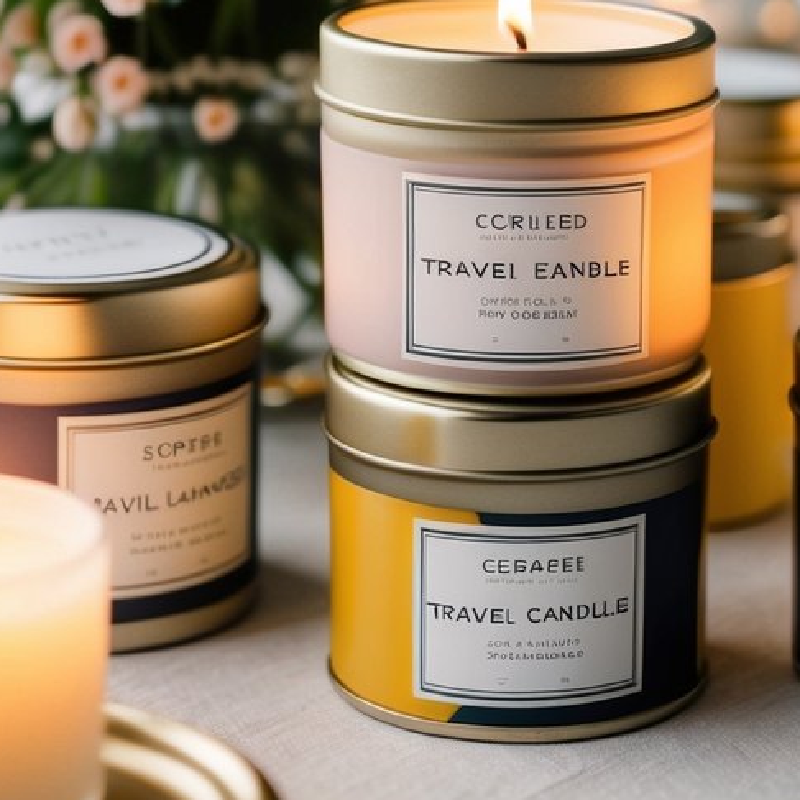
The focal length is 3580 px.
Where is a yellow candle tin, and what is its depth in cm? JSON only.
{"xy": [518, 557], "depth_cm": 70.8}
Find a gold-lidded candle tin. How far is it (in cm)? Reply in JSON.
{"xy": [91, 388], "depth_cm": 74.2}
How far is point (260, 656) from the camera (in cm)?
75.7
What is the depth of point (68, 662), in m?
0.618
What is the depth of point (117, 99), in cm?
85.1
